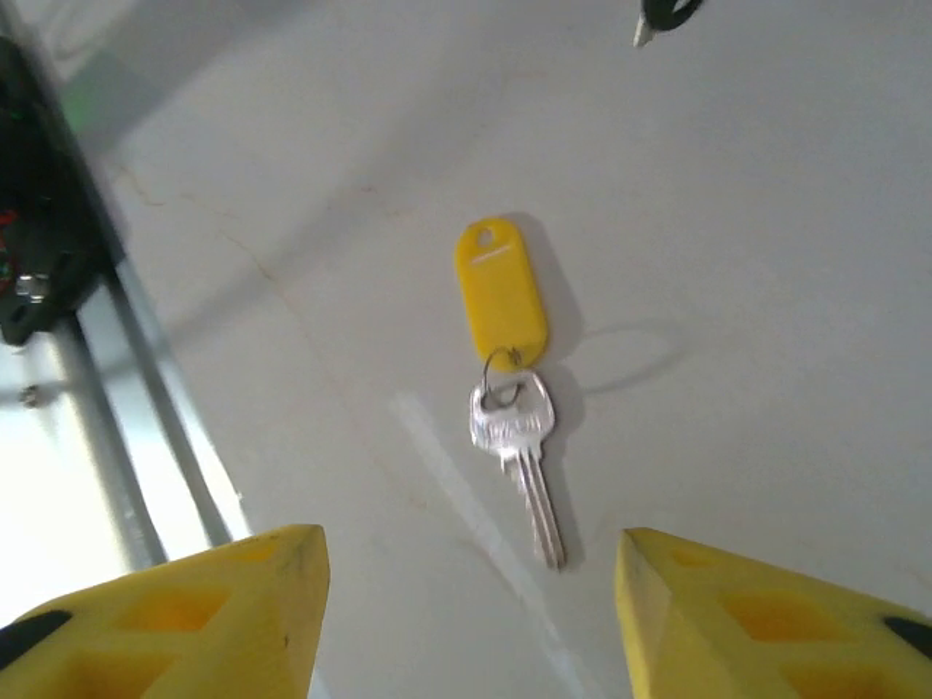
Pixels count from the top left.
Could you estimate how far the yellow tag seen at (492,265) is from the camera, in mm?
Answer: 168 mm
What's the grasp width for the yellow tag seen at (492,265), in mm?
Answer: 21 mm
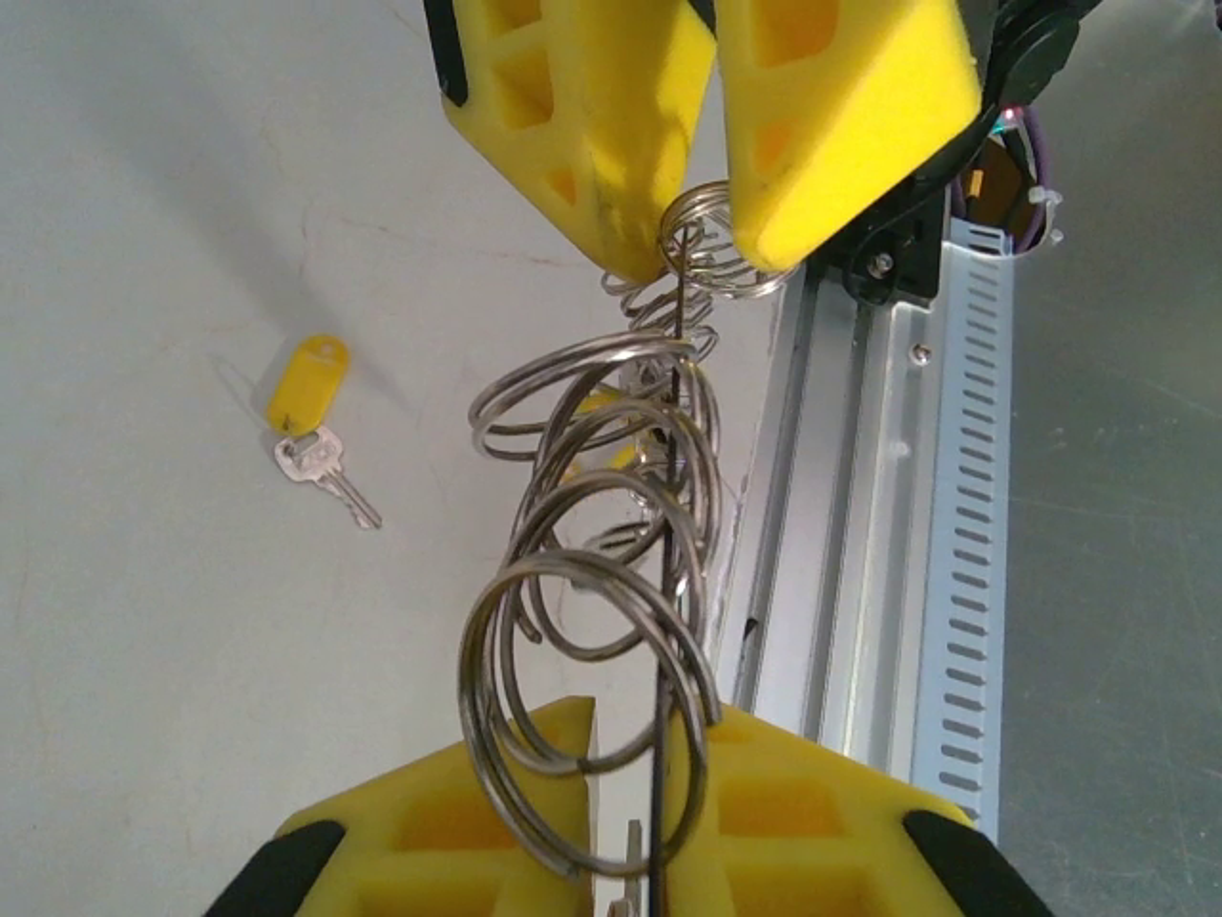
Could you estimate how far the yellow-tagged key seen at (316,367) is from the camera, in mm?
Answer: 313 mm
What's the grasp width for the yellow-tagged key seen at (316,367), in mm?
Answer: 22 mm
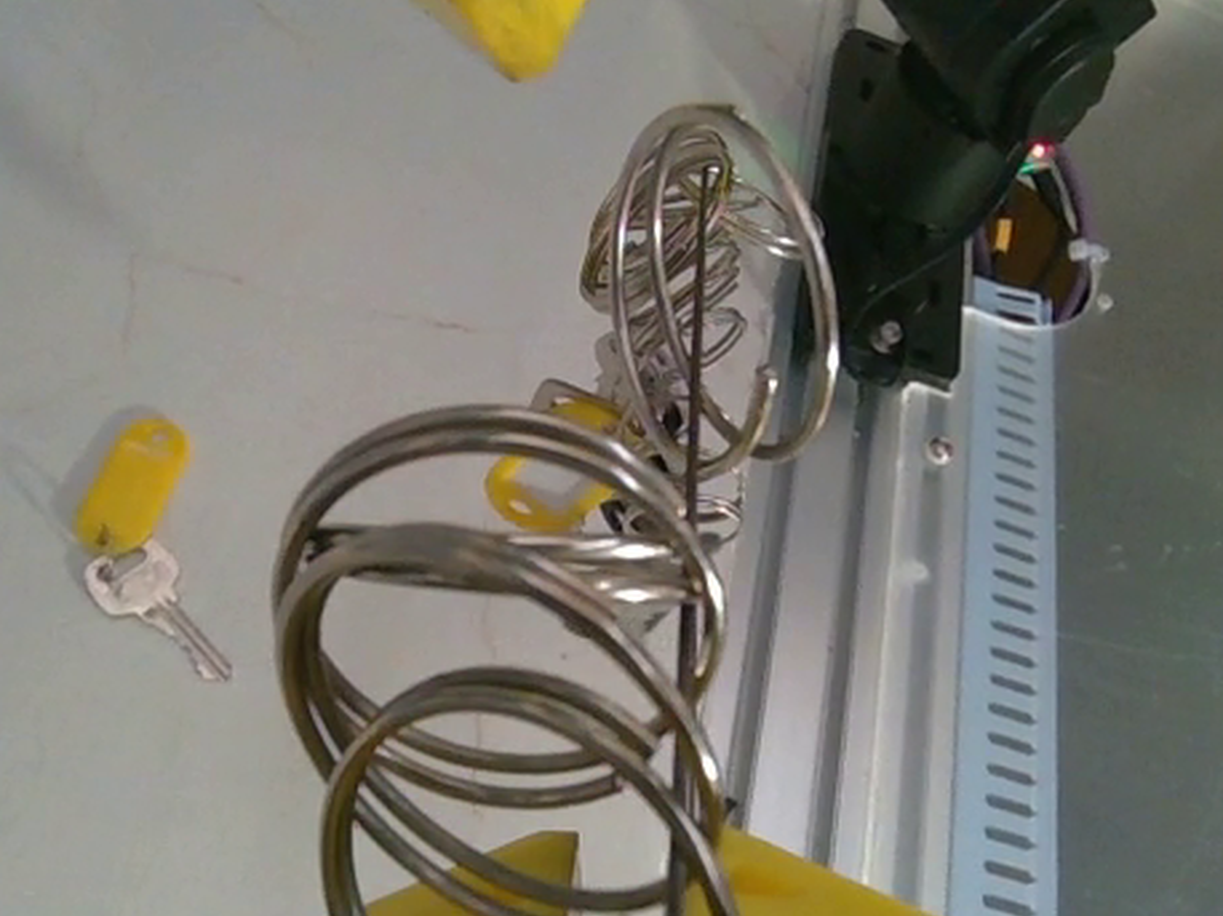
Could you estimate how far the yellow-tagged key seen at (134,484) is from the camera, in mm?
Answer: 321 mm
